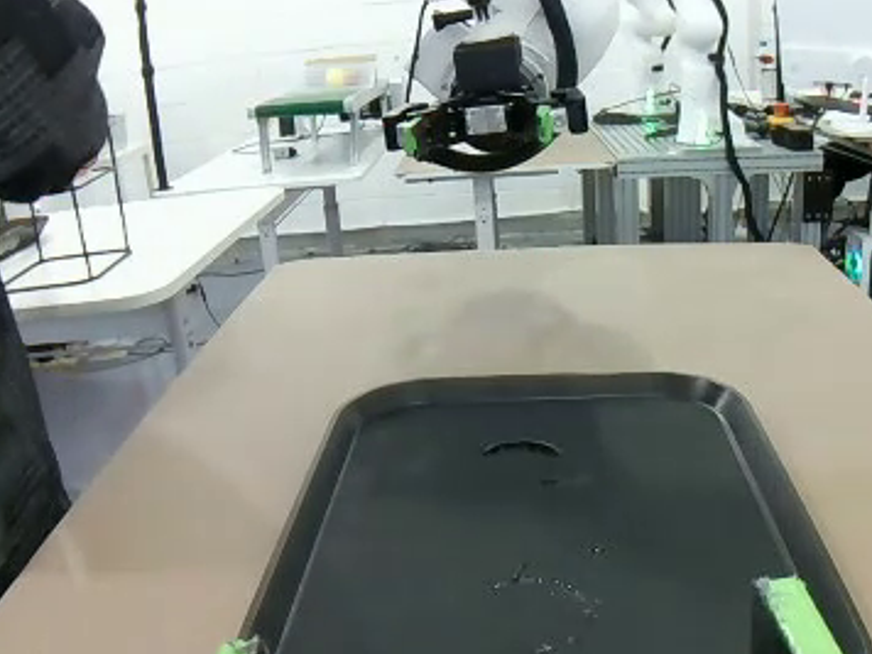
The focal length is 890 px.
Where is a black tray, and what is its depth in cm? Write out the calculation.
Location: (520, 562)
Endpoints: (266, 581), (832, 566)
Apparent size = sqrt((832 - 266)^2 + (581 - 566)^2) = 566 px
Physical size: about 26.6 cm
Depth = focal length * physical size / apparent size = 890 * 26.6 / 566 = 41.8 cm
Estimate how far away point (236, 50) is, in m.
3.409
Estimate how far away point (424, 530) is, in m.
0.459
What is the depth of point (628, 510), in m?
0.464
